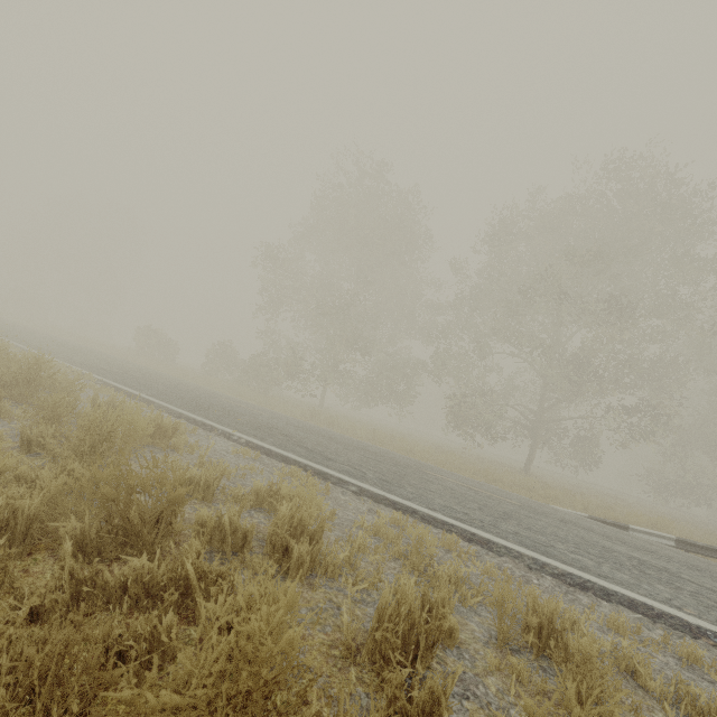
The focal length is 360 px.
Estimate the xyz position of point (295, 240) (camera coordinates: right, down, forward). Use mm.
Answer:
(-4712, -8799, 26688)

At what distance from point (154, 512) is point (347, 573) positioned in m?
1.59

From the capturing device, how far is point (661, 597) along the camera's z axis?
14.2 feet

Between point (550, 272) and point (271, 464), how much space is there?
51.2 ft

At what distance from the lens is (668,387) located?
20.5 m

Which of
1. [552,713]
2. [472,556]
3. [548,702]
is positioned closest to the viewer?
[548,702]

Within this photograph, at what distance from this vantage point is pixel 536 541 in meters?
5.23

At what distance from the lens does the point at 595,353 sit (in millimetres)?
18203

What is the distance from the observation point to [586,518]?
33.6 feet

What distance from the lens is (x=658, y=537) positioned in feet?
32.1

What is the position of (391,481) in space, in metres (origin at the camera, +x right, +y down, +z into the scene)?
(0.61, 2.25, 6.57)

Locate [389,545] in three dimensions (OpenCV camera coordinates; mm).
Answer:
(336, 2037, 3914)

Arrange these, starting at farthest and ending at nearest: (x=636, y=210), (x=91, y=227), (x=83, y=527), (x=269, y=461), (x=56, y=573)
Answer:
(x=91, y=227)
(x=636, y=210)
(x=269, y=461)
(x=83, y=527)
(x=56, y=573)

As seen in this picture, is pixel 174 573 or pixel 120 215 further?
pixel 120 215

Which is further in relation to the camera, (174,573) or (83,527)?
(83,527)

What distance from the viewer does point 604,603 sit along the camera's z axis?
3971 millimetres

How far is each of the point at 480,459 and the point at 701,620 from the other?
17.4 m

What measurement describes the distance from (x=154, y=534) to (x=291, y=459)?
400 cm

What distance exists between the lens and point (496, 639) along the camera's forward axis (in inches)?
104

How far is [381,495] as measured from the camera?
5.54m

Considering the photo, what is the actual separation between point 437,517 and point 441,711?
3.72 m

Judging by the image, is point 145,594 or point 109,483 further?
point 109,483
